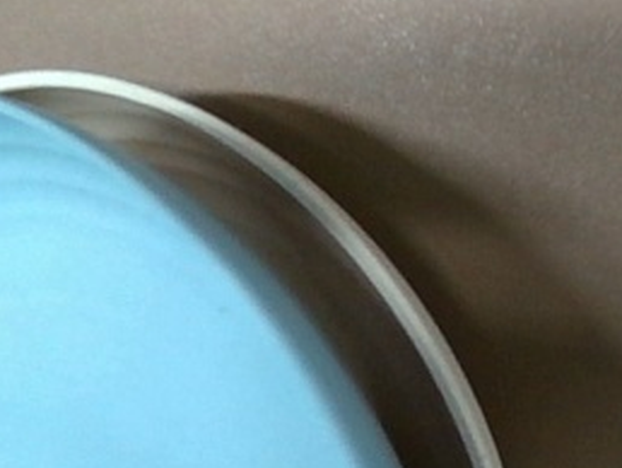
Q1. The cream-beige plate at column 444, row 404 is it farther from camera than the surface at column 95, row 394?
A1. No

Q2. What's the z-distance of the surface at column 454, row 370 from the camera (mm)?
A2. 161

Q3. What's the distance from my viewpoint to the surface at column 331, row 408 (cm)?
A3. 14.0

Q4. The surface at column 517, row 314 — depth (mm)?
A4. 166

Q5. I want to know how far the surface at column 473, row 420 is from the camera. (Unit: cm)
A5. 15.8

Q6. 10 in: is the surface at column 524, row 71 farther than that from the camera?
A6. No

